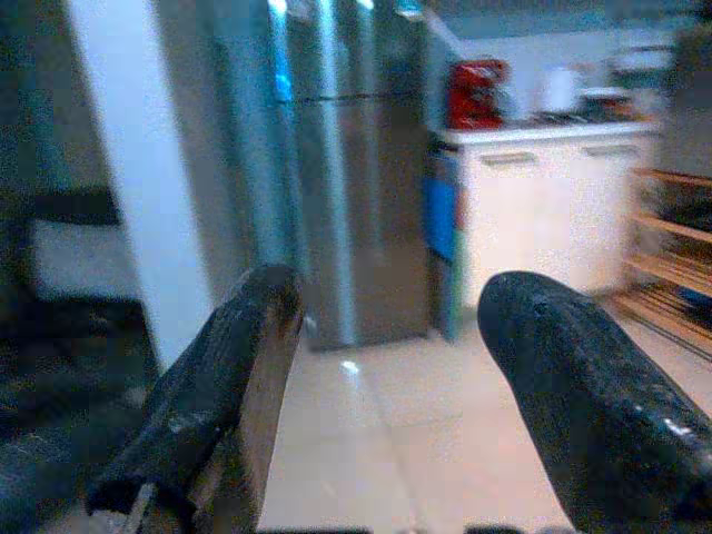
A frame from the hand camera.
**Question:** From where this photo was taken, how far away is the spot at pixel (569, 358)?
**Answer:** 7.0 centimetres

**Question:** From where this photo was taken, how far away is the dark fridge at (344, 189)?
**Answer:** 124.4 centimetres

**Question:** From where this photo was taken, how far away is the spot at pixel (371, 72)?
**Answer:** 114.1 centimetres

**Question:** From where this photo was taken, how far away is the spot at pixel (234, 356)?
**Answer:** 6.7 centimetres

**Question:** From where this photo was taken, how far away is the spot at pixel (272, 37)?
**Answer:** 108.9 centimetres

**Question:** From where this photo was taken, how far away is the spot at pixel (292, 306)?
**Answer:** 9.3 centimetres

